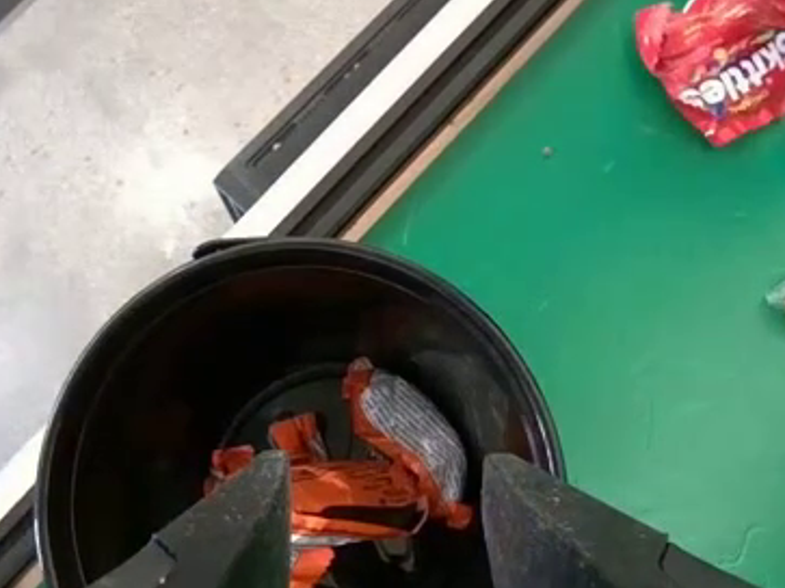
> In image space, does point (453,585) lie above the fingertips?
No.
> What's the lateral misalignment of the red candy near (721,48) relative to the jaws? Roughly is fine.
16 centimeters to the right.
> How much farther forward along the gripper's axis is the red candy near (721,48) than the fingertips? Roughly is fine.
24 centimeters.
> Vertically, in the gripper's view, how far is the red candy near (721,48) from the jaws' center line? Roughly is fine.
8 centimeters up.
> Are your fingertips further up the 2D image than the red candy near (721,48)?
No.
